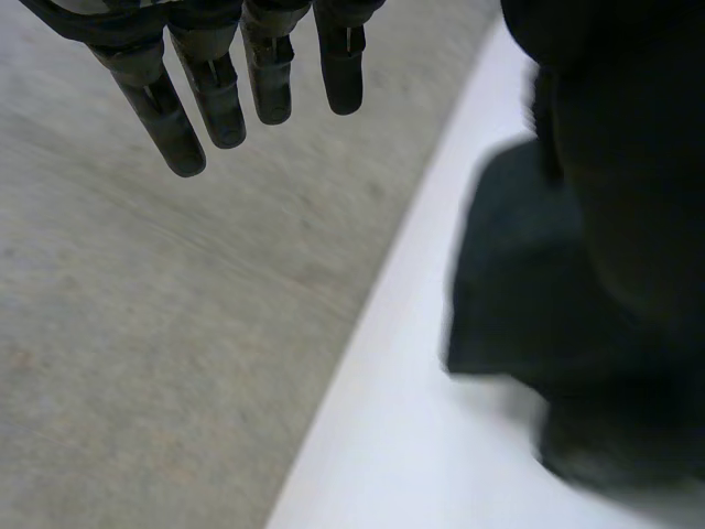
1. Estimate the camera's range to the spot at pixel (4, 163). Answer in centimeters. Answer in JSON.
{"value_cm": 58.6}
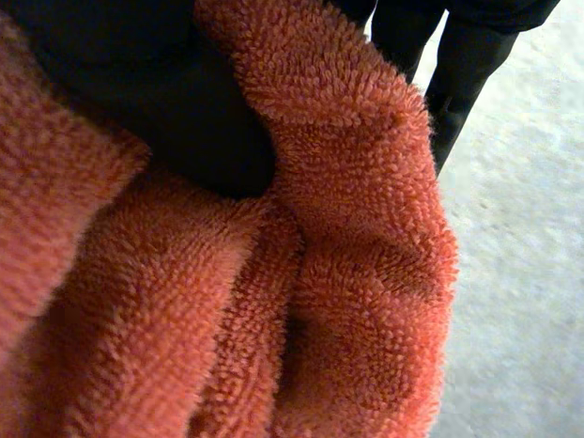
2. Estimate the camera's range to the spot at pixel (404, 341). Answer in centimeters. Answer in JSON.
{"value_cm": 7.6}
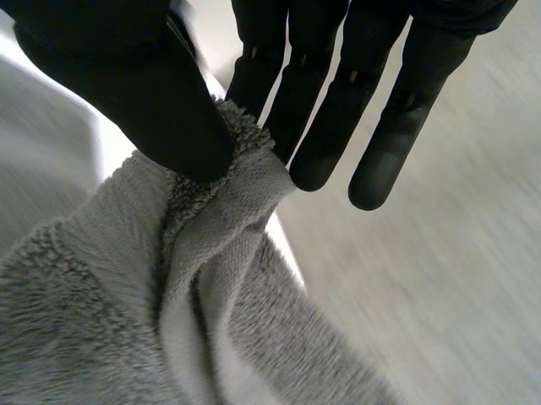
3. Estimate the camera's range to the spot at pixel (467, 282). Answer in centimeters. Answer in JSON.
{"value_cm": 54.2}
